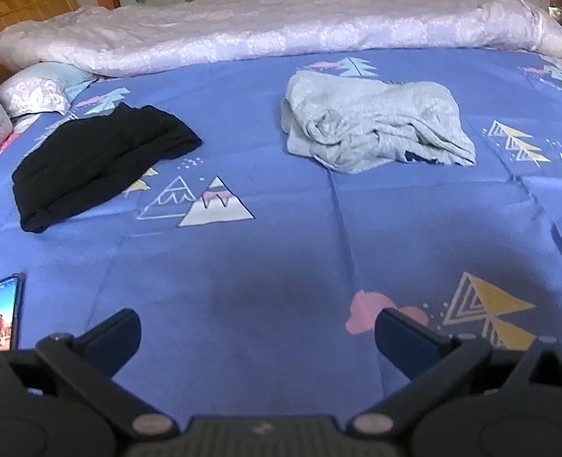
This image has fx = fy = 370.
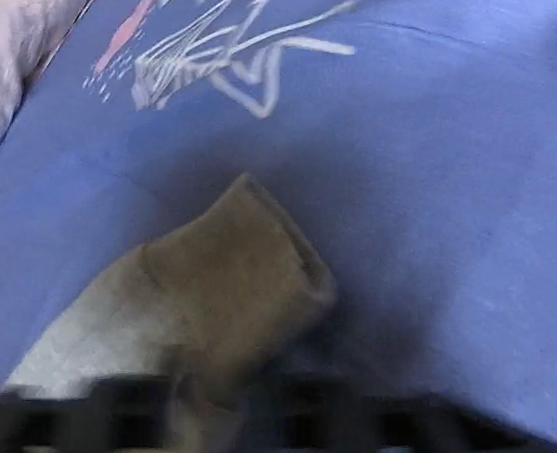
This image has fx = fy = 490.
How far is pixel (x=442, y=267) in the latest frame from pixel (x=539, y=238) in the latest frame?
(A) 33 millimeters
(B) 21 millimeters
B

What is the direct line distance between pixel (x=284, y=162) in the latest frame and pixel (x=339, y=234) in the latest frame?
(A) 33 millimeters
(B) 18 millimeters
A

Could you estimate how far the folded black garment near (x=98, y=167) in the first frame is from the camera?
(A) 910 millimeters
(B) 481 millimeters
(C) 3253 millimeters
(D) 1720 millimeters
B

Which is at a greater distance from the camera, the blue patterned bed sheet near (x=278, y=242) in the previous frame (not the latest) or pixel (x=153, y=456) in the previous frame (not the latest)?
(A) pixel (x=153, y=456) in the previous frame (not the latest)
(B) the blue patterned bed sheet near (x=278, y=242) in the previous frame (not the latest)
B

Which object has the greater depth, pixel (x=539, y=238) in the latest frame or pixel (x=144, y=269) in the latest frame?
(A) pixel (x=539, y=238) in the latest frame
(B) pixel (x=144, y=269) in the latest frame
B

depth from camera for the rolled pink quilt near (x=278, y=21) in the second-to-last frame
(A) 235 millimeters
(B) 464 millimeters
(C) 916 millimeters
C

